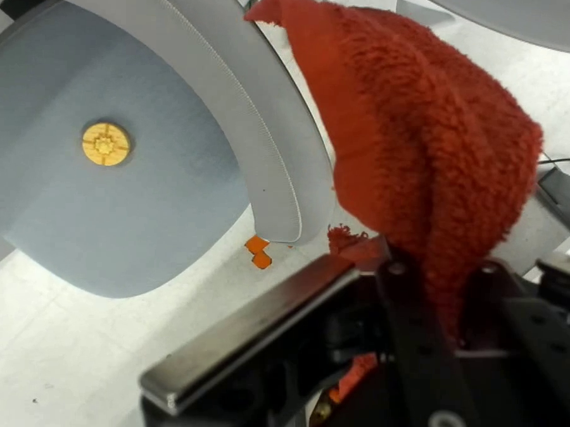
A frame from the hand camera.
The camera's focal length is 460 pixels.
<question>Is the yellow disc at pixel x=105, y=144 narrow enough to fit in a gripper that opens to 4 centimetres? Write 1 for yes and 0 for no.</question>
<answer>0</answer>
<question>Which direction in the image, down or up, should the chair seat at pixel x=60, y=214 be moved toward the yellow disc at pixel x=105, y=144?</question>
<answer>up</answer>
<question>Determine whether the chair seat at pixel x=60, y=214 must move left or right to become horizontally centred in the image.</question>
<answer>right</answer>
